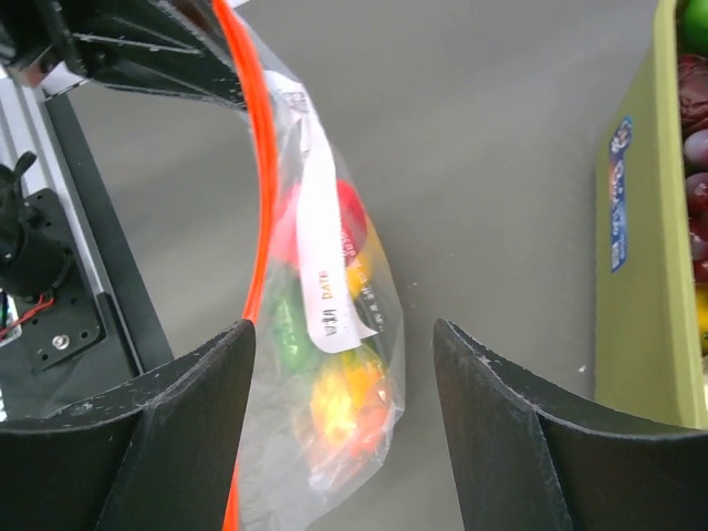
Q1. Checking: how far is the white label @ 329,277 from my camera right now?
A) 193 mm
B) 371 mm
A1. A)

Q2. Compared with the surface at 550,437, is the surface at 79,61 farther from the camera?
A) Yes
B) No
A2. A)

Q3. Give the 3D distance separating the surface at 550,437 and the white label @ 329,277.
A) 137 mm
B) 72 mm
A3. A)

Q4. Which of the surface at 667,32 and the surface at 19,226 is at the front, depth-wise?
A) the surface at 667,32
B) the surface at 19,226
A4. A)

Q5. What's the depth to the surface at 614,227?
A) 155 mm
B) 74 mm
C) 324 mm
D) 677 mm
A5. C)

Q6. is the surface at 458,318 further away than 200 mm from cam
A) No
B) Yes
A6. B)

